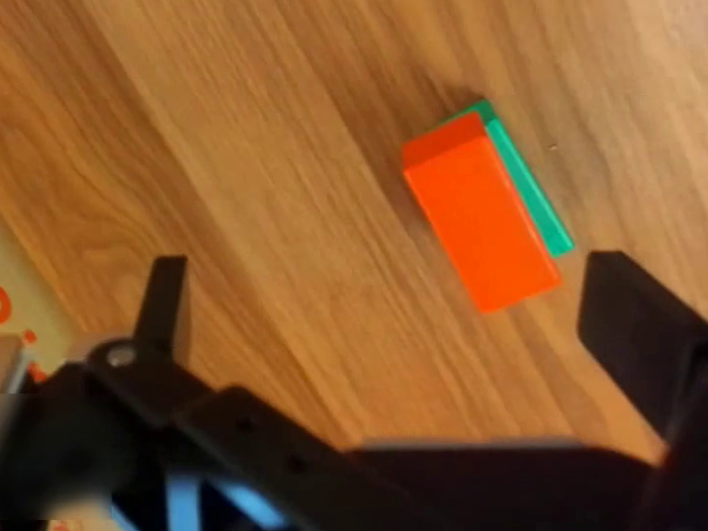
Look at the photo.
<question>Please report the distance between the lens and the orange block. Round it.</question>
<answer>10 inches</answer>
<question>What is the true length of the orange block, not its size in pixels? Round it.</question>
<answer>3 inches</answer>
